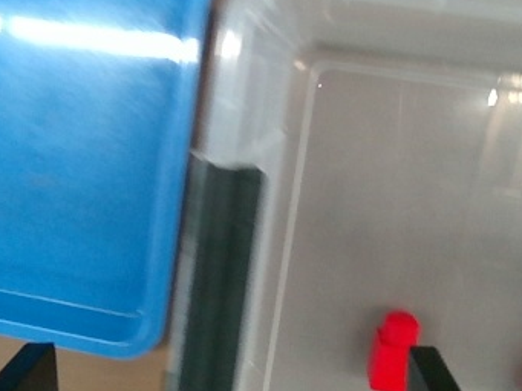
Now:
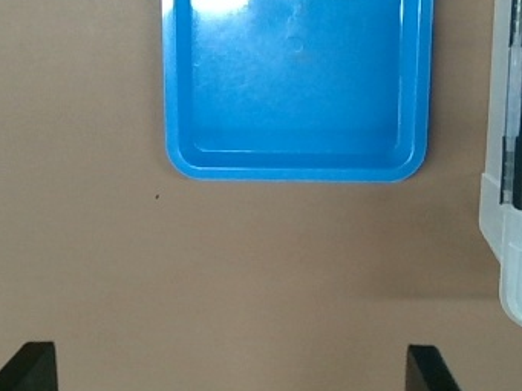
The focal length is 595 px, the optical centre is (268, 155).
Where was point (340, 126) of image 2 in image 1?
[77, 272]
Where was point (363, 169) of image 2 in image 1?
[88, 334]
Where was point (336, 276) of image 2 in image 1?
out of view
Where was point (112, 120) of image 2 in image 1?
out of view
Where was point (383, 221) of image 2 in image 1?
out of view
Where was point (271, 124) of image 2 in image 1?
out of view
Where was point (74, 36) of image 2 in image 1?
out of view
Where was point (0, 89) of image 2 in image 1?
out of view
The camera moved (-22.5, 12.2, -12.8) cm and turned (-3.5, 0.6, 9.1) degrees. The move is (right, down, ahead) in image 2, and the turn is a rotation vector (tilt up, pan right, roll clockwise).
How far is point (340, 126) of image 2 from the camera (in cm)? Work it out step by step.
Same point in image 1: (77, 272)
Lens distortion: small
Corrected for the turn = (77, 272) rotated by (3.5, -0.6, -9.1) degrees = (90, 264)
Parallax in x = 90 − 340 = -250 px
Pixels from centre = 90 − 268 = -178 px
Depth = (focal length × move right − pixels from centre × move ahead) / parallax = (595 × (-22.5) − (-178) × (-12.8)) / (-250) = (-13387.5 − 2278.4) / (-250) = -15665.9 / (-250) = 62.7 cm
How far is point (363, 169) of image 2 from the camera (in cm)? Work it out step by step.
Same point in image 1: (88, 334)
Lens distortion: small
Corrected for the turn = (88, 334) rotated by (3.5, -0.6, -9.1) degrees = (112, 322)
Parallax in x = 112 − 363 = -251 px
Pixels from centre = 112 − 268 = -156 px
Depth = (focal length × move right − pixels from centre × move ahead) / parallax = (595 × (-22.5) − (-156) × (-12.8)) / (-251) = (-13387.5 − 1996.8) / (-251) = -15384.3 / (-251) = 61.3 cm
